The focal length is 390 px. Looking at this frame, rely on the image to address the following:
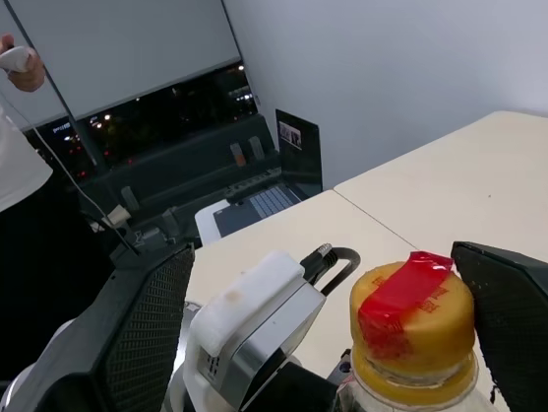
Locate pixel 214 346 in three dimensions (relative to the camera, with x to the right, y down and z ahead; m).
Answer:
(-0.017, 0.041, 0.113)

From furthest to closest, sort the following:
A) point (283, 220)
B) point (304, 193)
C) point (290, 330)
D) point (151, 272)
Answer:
point (304, 193)
point (283, 220)
point (290, 330)
point (151, 272)

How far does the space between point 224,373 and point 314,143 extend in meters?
0.783

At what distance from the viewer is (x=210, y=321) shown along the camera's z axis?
115mm

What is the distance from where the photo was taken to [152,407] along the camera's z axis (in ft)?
0.239

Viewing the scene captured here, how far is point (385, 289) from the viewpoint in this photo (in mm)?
87

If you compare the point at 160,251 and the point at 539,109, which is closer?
the point at 160,251

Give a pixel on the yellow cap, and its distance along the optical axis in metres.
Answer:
[412,321], 0.079 metres

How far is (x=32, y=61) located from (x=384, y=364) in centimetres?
111.4

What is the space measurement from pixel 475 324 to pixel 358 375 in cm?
2.9

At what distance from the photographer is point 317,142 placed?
0.858m

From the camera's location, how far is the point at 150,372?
0.236 ft

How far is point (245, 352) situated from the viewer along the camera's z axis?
113mm

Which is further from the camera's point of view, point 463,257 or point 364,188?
point 364,188

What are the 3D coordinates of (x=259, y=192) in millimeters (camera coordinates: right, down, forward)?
(-37, -32, 1022)

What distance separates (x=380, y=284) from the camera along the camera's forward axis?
0.089 metres

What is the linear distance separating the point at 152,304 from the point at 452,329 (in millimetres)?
61

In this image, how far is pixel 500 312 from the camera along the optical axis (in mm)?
75
